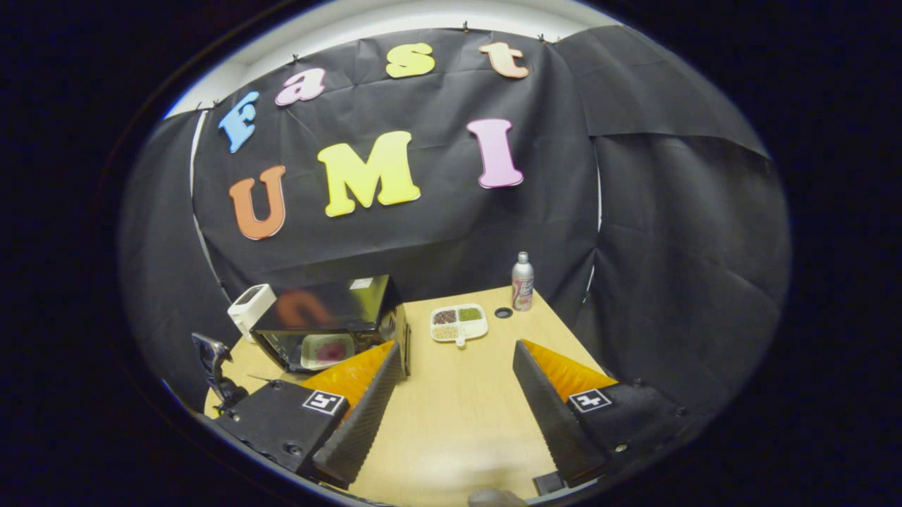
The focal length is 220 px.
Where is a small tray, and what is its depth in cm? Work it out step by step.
Position in the image: (449, 329)
Edge pixels: (430, 330), (487, 322)
Apparent size = sqrt((487 - 430)^2 + (330 - 322)^2) = 58 px
Actual size ≈ 15.7 cm
Distance from the camera = focal length * actual size / apparent size = 220 * 15.7 / 58 = 59.6 cm
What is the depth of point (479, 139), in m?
0.641
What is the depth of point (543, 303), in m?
0.637
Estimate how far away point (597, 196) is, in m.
0.706
